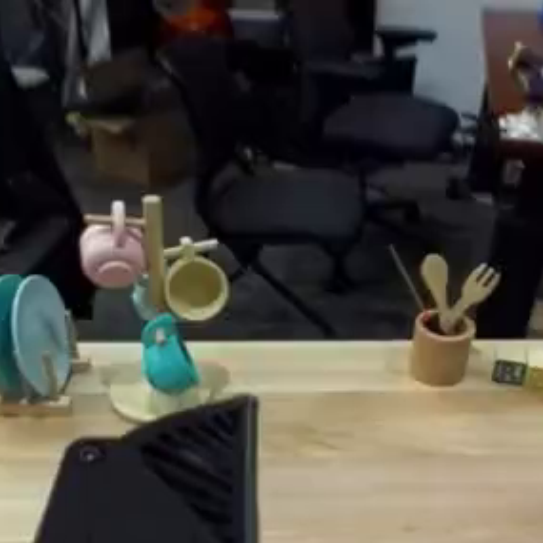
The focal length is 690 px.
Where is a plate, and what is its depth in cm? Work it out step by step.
Location: (40, 322)
Endpoints: (33, 277), (48, 394)
Span in pixels = sqrt((48 - 33)**2 + (394 - 277)**2) = 118 px
Actual span ~ 11.4 cm
Depth = focal length * actual span / span in pixels = 690 * 11.4 / 118 = 66.7 cm
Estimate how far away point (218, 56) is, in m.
1.976
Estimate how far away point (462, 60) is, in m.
3.289
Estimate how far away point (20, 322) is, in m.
0.633
